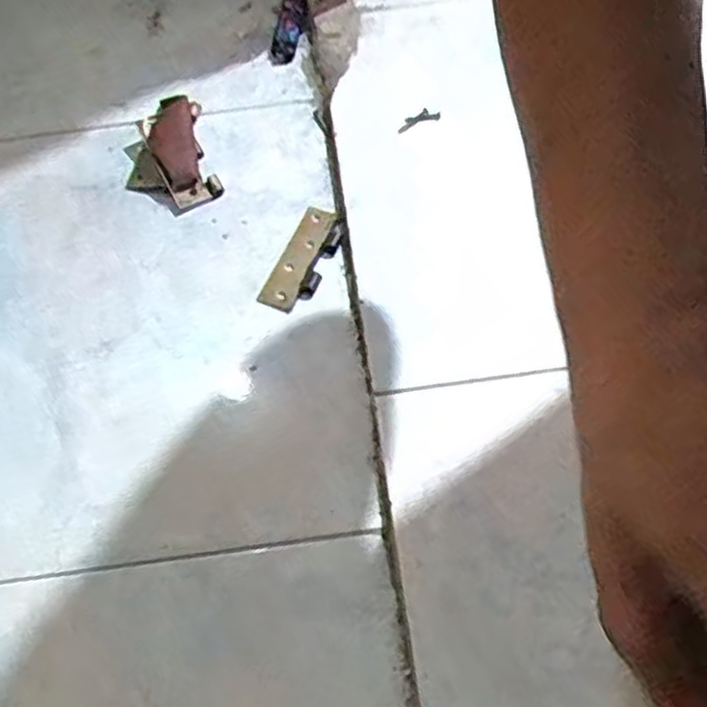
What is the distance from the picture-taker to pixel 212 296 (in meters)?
0.61

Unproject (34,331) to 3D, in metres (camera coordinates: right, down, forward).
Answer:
(-0.249, -0.017, 0.589)

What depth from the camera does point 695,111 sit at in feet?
0.92

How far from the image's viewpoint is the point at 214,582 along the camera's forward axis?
496 millimetres

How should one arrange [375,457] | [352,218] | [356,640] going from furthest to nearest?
[352,218], [375,457], [356,640]

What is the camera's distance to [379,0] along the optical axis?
740 millimetres

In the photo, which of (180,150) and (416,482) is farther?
(180,150)

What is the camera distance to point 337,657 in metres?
0.47

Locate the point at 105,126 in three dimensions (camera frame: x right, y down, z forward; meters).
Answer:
(-0.226, -0.207, 0.688)

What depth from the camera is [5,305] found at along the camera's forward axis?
60.3 cm

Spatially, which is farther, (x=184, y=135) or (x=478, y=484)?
(x=184, y=135)

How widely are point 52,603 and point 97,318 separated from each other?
0.21 metres

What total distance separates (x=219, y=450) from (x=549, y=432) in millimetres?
232

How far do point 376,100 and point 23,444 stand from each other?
40.5 cm

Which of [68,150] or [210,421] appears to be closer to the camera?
[210,421]

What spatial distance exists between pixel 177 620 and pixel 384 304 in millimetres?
274

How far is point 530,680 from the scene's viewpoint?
453mm

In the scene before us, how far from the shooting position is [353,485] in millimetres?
525

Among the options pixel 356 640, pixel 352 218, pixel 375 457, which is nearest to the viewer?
pixel 356 640

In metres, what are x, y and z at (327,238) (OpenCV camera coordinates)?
(-0.021, -0.094, 0.614)

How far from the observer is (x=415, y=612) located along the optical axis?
472mm

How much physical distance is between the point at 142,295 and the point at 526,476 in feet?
1.09

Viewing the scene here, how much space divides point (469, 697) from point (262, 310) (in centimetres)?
31.2
